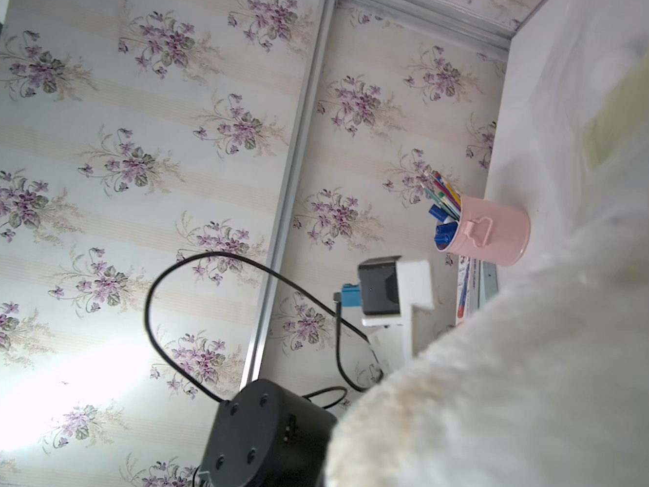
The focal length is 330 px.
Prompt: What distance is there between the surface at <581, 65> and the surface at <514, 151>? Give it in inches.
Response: about 5.7 inches

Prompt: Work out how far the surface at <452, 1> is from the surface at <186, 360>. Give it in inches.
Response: about 33.9 inches

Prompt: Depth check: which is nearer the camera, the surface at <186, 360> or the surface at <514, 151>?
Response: the surface at <514, 151>

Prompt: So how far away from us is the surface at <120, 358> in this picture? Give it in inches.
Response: about 25.5 inches

